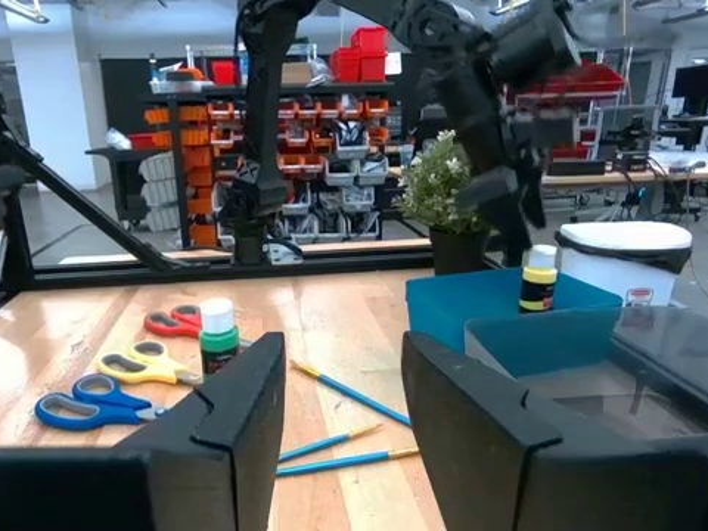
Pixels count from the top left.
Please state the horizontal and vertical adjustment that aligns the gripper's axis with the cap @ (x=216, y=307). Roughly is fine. 77 mm left / 111 mm down
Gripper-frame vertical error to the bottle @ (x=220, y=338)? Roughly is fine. 135 mm down
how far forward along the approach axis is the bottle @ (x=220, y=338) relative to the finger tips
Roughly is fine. about 252 mm
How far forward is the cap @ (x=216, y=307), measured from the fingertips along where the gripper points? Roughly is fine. about 260 mm
